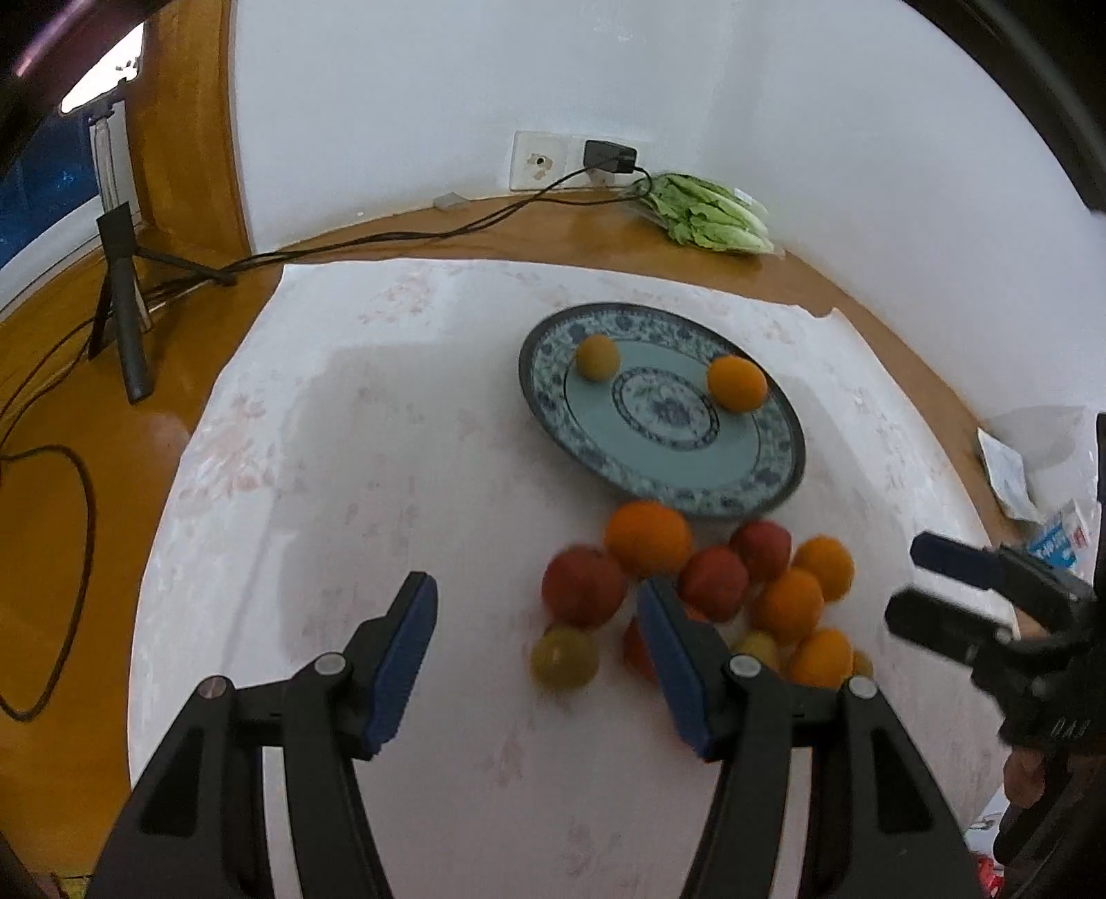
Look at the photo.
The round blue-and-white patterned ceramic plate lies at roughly 20.6 cm from the camera.
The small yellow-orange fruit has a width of 2.7 cm.
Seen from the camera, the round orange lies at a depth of 22.2 cm.
